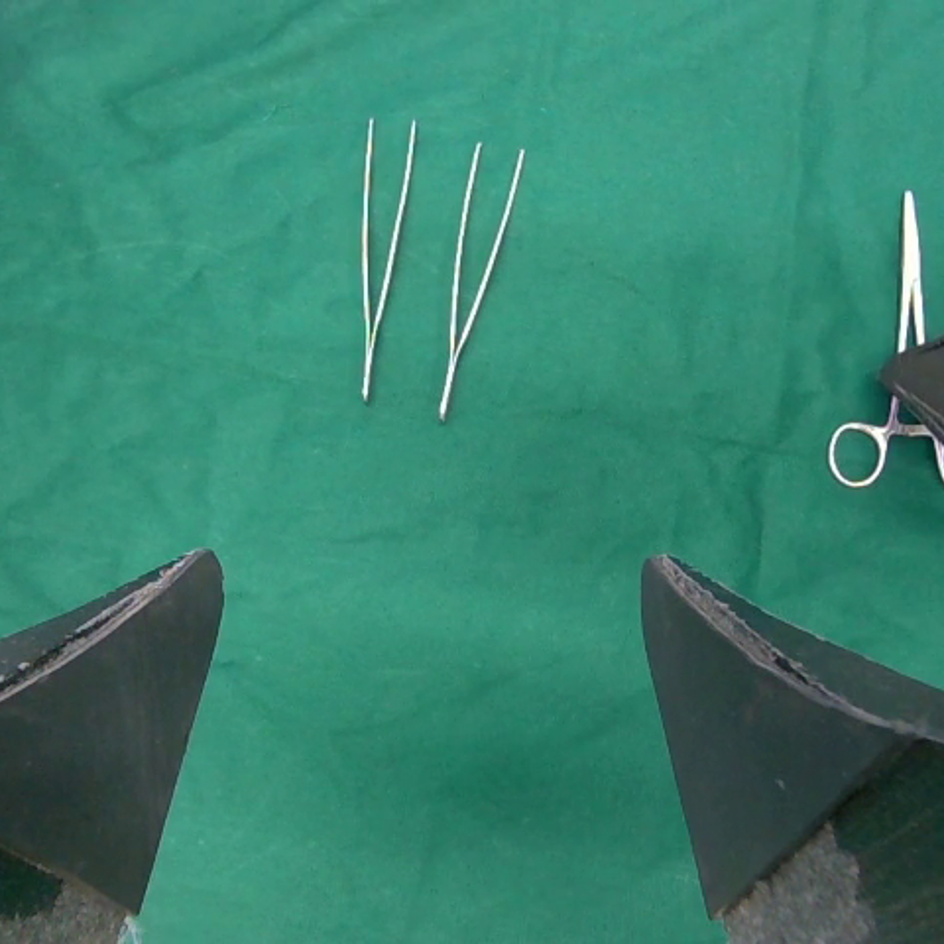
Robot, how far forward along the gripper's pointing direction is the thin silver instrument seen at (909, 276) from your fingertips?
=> around 8.4 inches
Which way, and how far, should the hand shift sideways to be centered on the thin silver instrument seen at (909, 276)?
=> 8.1 inches right
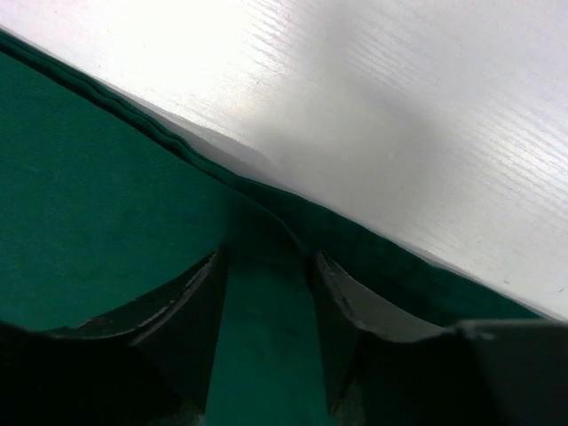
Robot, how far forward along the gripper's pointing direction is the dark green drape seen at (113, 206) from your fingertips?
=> around 1.0 inches
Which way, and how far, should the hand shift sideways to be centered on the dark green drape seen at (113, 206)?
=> 3.0 inches left
